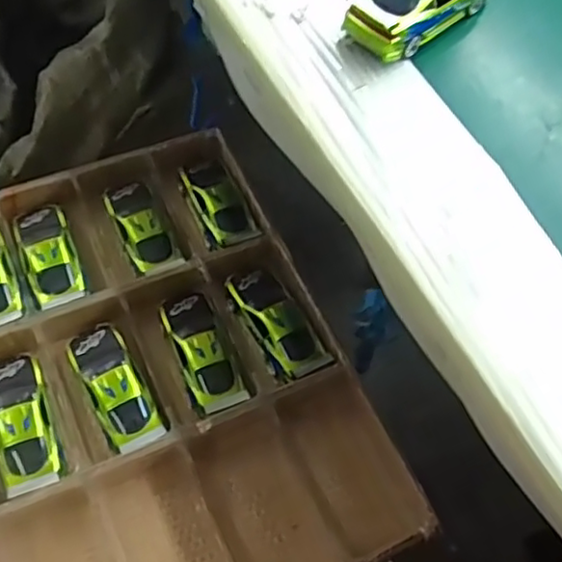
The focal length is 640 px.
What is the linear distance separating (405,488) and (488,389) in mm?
237

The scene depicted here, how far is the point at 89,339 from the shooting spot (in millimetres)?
578

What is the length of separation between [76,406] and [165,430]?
9.4 centimetres

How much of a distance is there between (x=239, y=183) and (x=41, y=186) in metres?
0.20

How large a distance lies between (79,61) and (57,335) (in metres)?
0.41

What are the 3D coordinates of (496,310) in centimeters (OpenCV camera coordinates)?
(12.4, 1.7, 37.4)

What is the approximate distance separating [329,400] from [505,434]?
0.756ft

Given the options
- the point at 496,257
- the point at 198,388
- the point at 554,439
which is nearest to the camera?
the point at 554,439

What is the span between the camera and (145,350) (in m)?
0.59

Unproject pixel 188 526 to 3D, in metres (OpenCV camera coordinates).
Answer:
(-0.078, 0.206, 0.530)

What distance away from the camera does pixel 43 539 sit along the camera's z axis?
20.09 inches

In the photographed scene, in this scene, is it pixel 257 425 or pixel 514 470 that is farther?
pixel 257 425

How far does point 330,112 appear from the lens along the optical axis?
1.464 ft

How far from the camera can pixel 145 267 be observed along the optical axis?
621mm

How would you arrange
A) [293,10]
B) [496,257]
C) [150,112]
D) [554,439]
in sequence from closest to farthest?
1. [554,439]
2. [496,257]
3. [293,10]
4. [150,112]

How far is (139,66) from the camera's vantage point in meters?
0.85

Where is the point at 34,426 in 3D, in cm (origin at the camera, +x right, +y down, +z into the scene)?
(-20.6, 12.2, 52.7)

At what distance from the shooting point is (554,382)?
35.8cm

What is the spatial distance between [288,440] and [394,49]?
1.064 feet

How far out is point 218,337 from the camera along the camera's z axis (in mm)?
588

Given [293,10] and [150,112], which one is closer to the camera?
[293,10]

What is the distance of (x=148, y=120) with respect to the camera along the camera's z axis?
2.911ft

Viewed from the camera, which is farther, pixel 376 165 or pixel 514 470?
pixel 376 165
